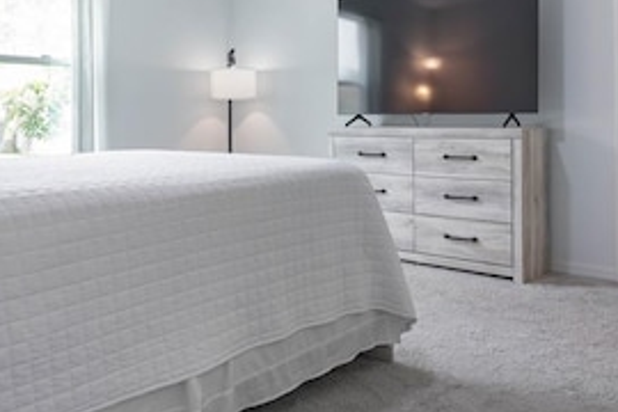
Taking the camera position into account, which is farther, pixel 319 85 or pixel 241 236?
pixel 319 85

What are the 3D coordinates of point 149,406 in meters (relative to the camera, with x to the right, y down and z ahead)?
(-0.41, 0.51, 1.87)

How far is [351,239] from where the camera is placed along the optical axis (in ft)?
8.19

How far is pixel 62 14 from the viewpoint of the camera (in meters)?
4.78

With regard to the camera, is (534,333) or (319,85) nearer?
(534,333)

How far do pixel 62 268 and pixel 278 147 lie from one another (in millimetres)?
4102

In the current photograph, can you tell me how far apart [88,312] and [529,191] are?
2.84 metres

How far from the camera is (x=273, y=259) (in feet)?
7.19

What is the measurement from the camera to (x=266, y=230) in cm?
217

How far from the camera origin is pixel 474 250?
4.02m

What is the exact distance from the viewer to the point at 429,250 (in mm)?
4228

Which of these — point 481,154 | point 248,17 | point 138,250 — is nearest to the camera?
point 138,250

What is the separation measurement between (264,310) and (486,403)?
0.79 m

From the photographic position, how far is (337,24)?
16.5 feet

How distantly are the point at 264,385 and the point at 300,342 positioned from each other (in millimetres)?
192

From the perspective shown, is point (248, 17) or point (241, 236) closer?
point (241, 236)

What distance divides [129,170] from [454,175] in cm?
228

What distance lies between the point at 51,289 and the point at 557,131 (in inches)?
128

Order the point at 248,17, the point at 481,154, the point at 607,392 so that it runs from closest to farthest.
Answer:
the point at 607,392, the point at 481,154, the point at 248,17

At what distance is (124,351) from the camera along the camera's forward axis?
1.76 m

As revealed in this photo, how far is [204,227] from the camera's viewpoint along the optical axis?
197 cm

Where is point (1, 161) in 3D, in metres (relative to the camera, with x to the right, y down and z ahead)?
(-1.22, -0.19, 2.71)

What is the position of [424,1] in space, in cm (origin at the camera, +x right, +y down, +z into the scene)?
(76, -135, 427)
